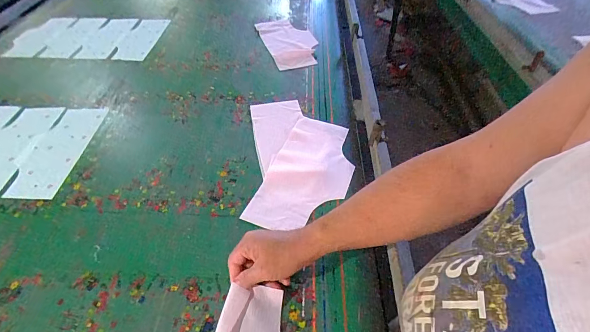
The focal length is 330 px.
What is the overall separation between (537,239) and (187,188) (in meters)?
0.57

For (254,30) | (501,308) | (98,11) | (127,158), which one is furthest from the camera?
(98,11)

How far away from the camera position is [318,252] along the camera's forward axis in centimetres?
47.7

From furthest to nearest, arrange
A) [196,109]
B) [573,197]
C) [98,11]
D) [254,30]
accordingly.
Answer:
[98,11] → [254,30] → [196,109] → [573,197]

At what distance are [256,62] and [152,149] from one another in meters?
0.43

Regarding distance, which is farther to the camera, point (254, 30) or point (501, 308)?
point (254, 30)

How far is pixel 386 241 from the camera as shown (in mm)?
471

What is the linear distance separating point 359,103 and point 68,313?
0.74 meters

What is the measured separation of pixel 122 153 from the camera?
732mm

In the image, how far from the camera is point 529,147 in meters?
0.31

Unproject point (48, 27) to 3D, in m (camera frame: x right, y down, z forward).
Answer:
(-0.854, -0.480, 1.155)

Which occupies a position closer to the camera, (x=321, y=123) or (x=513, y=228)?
(x=513, y=228)

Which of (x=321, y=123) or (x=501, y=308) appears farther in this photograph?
(x=321, y=123)

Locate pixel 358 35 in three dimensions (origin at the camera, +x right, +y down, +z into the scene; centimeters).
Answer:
(19.8, -40.7, 104.2)

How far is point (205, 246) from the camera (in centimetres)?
57.8

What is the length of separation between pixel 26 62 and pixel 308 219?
1.04m

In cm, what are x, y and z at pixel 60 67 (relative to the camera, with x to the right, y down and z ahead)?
(-71.2, -29.9, 101.2)

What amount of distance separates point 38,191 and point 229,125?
405 mm

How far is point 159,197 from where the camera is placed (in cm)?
64.9

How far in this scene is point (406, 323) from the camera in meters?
0.41

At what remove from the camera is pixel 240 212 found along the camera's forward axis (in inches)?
24.63

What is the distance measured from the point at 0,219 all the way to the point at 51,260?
160 mm

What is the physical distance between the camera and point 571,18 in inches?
48.33
